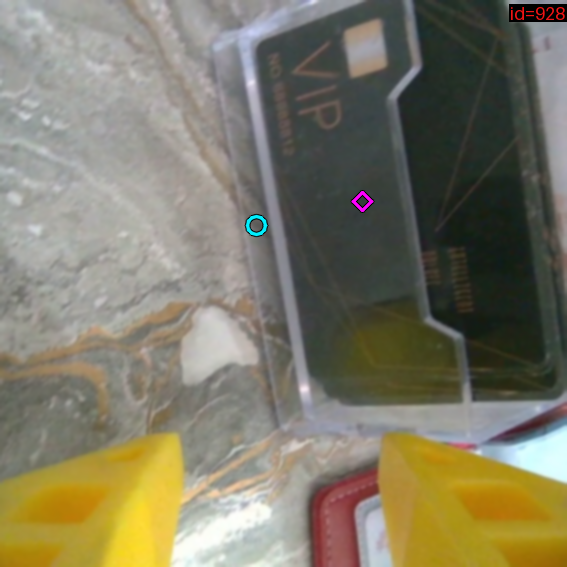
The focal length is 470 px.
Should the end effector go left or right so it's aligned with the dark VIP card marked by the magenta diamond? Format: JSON {"value": "right"}
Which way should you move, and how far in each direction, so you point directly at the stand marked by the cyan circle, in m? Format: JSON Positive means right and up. {"right_m": -0.006, "up_m": 0.033}
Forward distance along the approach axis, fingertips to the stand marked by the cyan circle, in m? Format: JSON {"value_m": 0.049}
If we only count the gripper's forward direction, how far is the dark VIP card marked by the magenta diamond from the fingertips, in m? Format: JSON {"value_m": 0.032}
